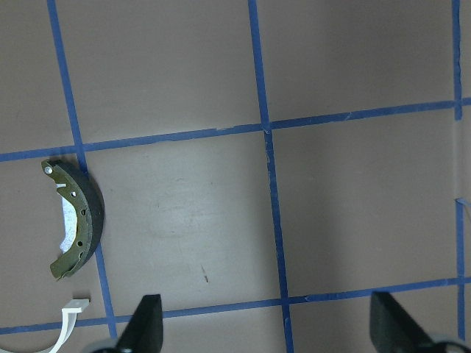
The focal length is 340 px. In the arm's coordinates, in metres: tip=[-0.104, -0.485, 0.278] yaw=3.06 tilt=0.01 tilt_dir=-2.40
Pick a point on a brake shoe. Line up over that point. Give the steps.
Brake shoe: at (81, 220)
Going straight down, the gripper lands at: (247, 198)
Gap right in the picture ≈ -0.212 m
Gap up in the picture ≈ -0.021 m
Picture right, in the arm's axes = (cos(yaw), sin(yaw)) = (cos(3.06), sin(3.06)) = (-0.997, 0.082)
Picture up, in the arm's axes = (-sin(yaw), cos(yaw)) = (-0.082, -0.997)
Move = gap right * picture right + gap up * picture up = -0.212 * (-0.997, 0.082) + (-0.021) * (-0.082, -0.997) = (0.213, 0.004) m
Goal = tip + move = (-0.104, -0.485) + (0.213, 0.004) = (0.109, -0.481) m
Length of the move = sqrt(0.213^2 + 0.004^2) = 0.213 m
Lined up already (within 0.02 m)? 0.213 >= 0.02, so no
